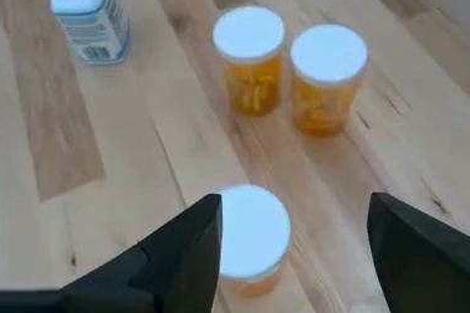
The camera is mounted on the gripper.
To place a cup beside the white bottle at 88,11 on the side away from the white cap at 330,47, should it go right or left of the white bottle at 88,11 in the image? Left
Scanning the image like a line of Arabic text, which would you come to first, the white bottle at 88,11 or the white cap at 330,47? The white cap
